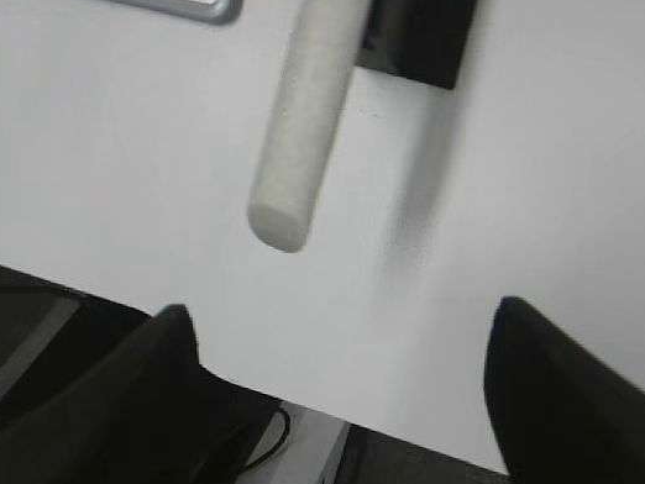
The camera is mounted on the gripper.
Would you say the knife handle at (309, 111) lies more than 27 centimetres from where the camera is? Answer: No
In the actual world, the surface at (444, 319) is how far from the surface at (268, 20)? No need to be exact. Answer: 18 centimetres
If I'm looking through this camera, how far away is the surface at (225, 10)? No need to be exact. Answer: 30 centimetres
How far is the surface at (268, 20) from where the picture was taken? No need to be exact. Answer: 31 centimetres
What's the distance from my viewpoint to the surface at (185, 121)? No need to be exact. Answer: 32 centimetres
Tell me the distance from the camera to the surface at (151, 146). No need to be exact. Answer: 33 centimetres
